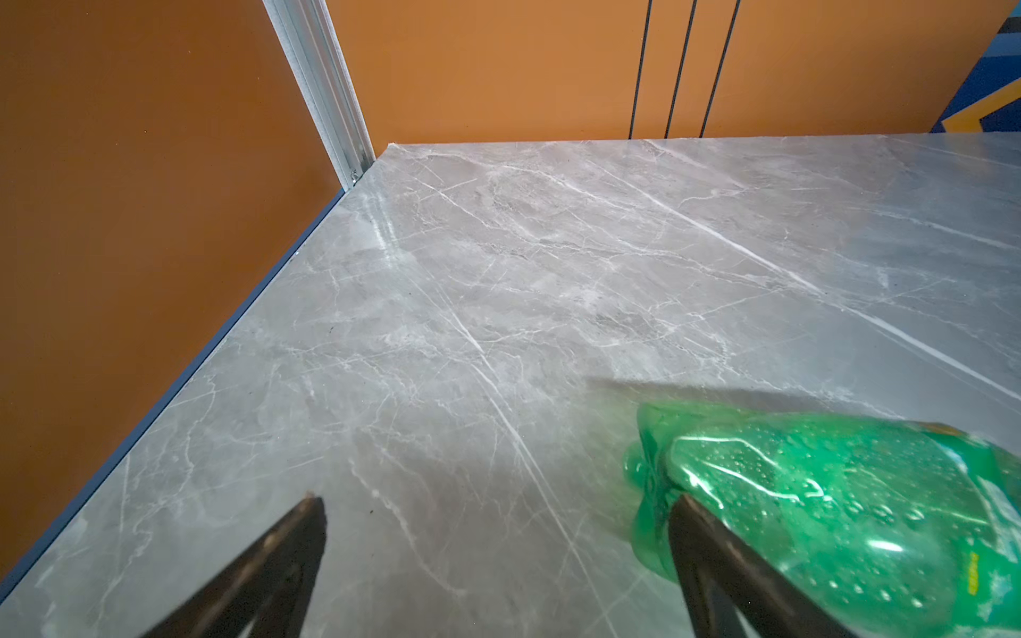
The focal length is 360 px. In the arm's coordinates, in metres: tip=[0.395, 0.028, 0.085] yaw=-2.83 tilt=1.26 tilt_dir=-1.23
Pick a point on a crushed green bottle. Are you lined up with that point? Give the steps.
Crushed green bottle: at (873, 506)
Spot straight below the gripper: (510, 583)
Error right in the image ≈ 0.106 m
Error up in the image ≈ 0.003 m
Image right, in the arm's axes = (cos(yaw), sin(yaw)) = (cos(-2.83), sin(-2.83)) = (-0.952, -0.307)
Image up, in the arm's axes = (-sin(yaw), cos(yaw)) = (0.307, -0.952)
Move = error right × image right + error up × image up = 0.106 × (-0.952, -0.307) + 0.003 × (0.307, -0.952) = (-0.100, -0.035) m
Goal = tip + move = (0.395, 0.028) + (-0.100, -0.035) = (0.295, -0.007) m
Distance to move = √((-0.100)² + (-0.035)²) = 0.106 m
Lined up (within 0.02 m)? 0.106 ≥ 0.02, so no
